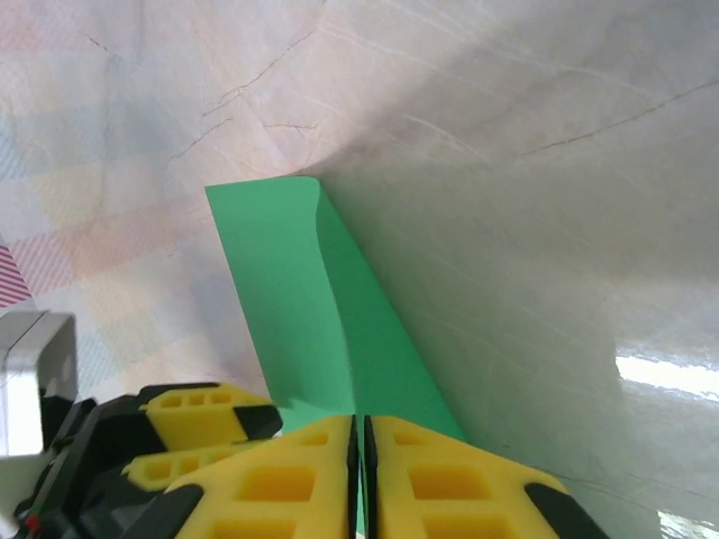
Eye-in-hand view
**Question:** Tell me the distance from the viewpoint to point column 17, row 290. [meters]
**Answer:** 0.643 meters, roughly.

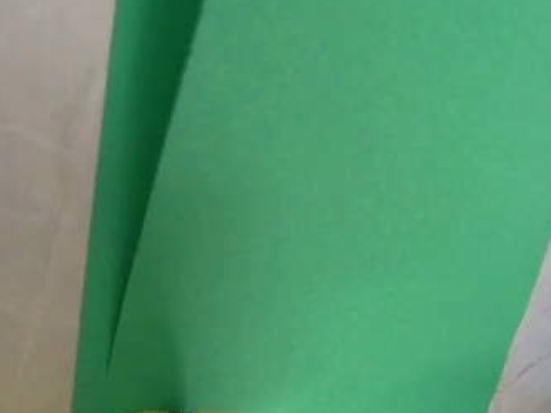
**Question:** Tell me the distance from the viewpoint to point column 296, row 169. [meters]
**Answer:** 0.093 meters, roughly.

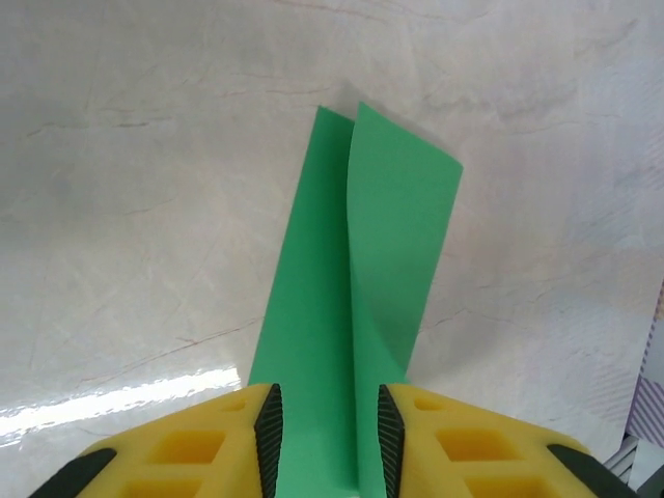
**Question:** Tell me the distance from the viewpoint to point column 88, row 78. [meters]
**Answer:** 0.118 meters, roughly.

